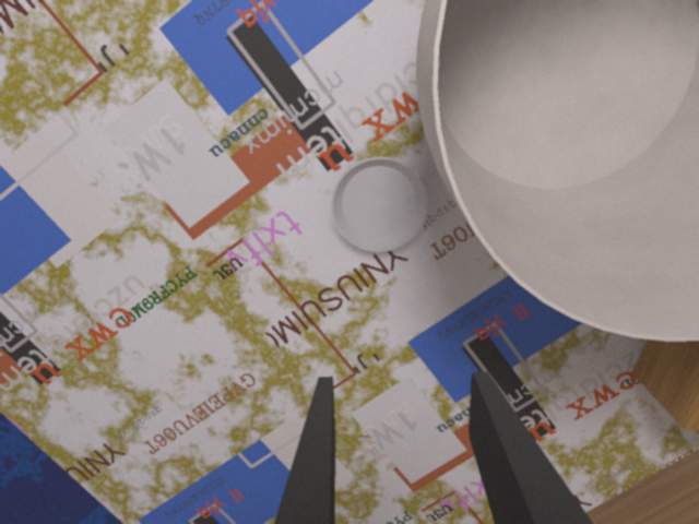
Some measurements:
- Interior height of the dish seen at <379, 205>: 6 millimetres
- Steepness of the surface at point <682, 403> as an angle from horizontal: 90 deg
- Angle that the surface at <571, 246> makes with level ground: 81 deg
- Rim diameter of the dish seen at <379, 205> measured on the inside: 48 millimetres
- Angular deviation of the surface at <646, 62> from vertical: 90 deg
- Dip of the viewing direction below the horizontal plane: 70 deg
